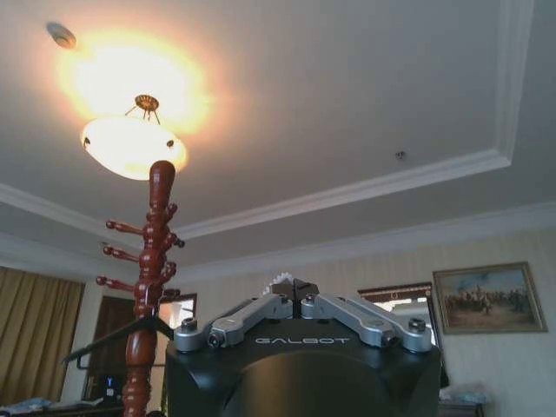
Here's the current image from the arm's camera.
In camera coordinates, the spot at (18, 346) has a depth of 4.28 m.
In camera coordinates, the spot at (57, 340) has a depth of 4.67 m.
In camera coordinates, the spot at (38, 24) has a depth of 1.63 m.
